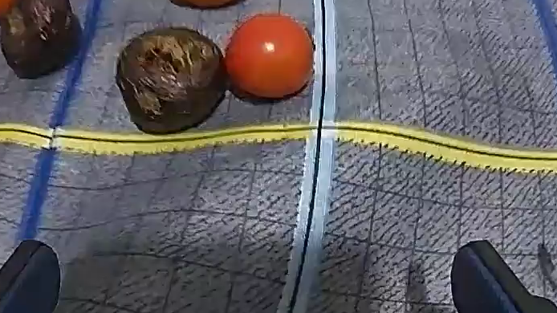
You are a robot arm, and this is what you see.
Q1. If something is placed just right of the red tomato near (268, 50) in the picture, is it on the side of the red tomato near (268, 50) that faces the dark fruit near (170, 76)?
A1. No

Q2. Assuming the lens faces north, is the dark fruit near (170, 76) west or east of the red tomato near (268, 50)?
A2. West

